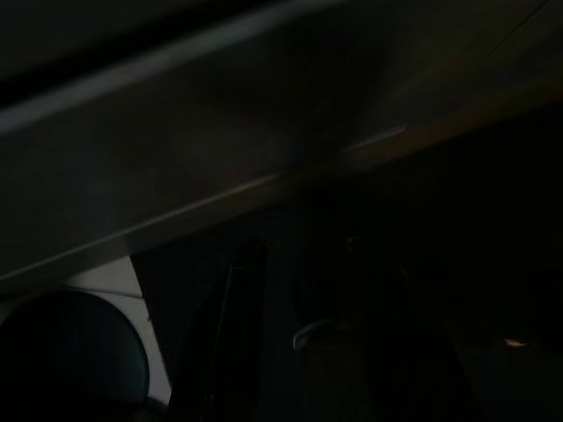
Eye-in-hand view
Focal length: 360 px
Operator: Is point 298,277 set back farther from the camera than point 358,145?
Robot: yes
Operator: how far between point 96,315 and point 298,277
Round it. Reply in plain English.
Robot: I get 35 cm.
Operator: Report the depth value at point 96,315. Round it. Reply in plain English.
Robot: Approximately 61 cm.
Operator: Hey, which is nearer the camera, point 489,43 or point 92,269? Reply in plain English.
Robot: Point 489,43, it seems.
